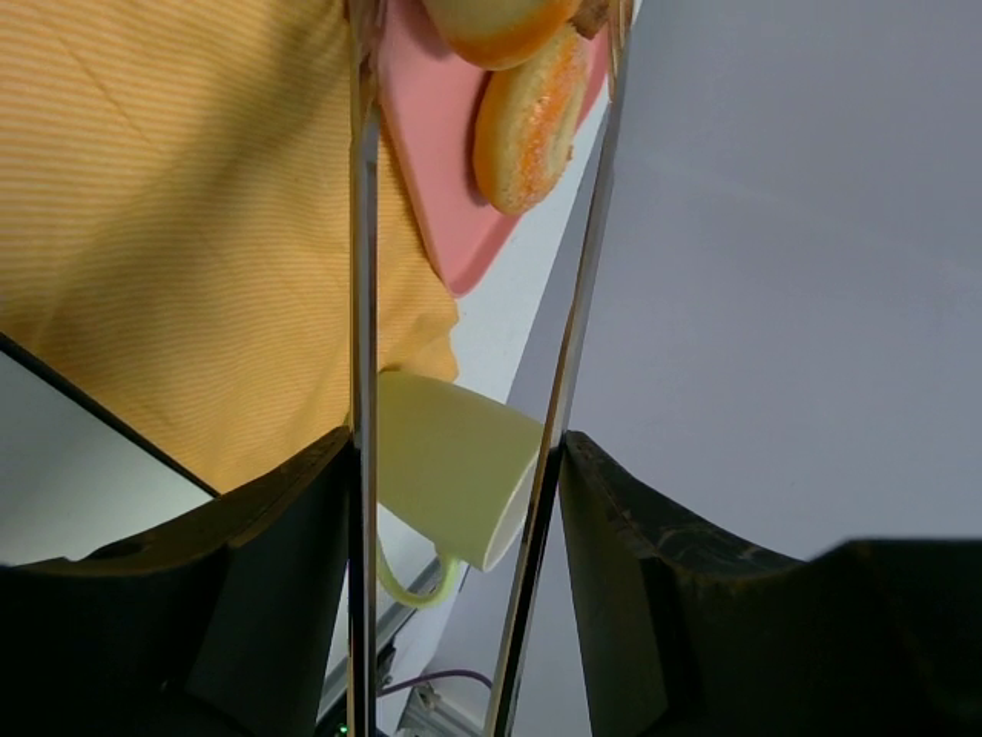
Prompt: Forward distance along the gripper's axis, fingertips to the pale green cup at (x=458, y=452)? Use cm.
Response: The pale green cup at (x=458, y=452) is 7.5 centimetres ahead.

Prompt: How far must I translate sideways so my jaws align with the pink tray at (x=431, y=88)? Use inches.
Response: 0.6 inches to the left, approximately.

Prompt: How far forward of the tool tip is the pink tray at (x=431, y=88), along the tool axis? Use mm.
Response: Estimated 175 millimetres.

